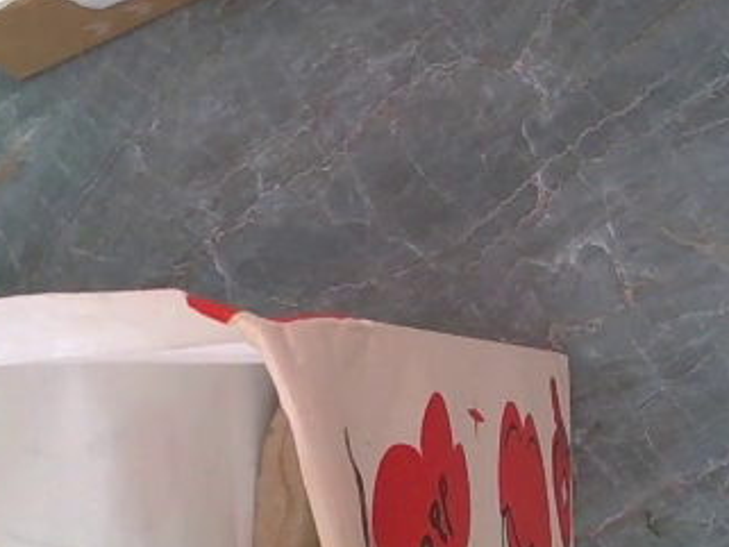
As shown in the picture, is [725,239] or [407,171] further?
[407,171]

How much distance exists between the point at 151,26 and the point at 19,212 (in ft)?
0.345

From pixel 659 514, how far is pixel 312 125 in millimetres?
202

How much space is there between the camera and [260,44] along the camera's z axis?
38.2 cm

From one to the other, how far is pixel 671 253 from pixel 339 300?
127 mm

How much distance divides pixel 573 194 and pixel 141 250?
0.186m

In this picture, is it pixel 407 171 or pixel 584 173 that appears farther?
pixel 407 171

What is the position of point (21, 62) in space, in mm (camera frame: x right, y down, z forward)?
(-154, -94, 406)

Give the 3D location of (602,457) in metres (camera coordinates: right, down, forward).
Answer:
(0.086, 0.066, 0.314)

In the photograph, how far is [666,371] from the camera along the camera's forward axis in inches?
12.23

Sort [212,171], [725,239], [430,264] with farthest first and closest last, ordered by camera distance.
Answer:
[212,171], [430,264], [725,239]

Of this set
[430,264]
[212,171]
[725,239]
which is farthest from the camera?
[212,171]

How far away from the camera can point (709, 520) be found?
300 mm

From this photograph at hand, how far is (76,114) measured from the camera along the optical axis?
410 millimetres

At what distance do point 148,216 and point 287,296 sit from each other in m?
0.076

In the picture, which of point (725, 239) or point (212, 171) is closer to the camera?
point (725, 239)

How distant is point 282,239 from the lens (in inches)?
14.47

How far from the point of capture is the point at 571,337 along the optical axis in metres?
0.323

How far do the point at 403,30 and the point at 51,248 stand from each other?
186mm

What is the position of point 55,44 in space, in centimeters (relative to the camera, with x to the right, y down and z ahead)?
(-13.5, -10.0, 39.7)

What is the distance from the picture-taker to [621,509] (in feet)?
1.017

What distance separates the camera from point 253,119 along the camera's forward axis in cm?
37.8

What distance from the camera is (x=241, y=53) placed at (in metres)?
0.384
